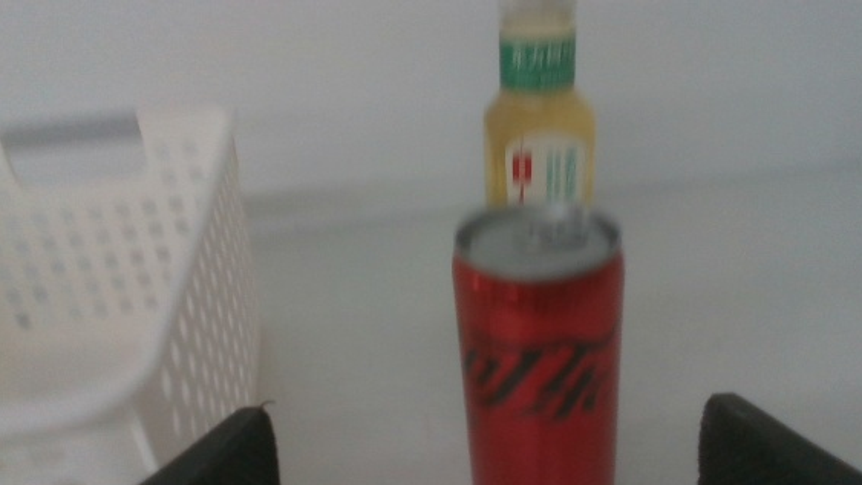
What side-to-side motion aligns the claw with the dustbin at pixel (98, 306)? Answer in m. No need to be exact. left: 0.22
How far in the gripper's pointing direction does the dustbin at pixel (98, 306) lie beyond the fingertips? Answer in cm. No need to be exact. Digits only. 29
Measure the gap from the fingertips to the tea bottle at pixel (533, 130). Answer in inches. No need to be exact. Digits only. 11
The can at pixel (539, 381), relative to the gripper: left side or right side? right
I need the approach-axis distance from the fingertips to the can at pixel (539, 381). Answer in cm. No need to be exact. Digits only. 9
